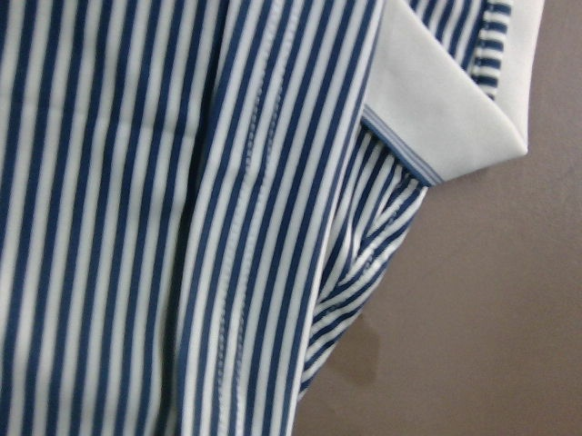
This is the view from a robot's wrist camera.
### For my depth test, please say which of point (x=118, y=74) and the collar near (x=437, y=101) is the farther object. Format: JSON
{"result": "collar near (x=437, y=101)"}

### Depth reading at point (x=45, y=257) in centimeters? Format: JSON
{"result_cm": 12.3}

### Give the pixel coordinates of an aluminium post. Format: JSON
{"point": null}

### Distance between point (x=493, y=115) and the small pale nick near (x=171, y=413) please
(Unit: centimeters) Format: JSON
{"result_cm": null}

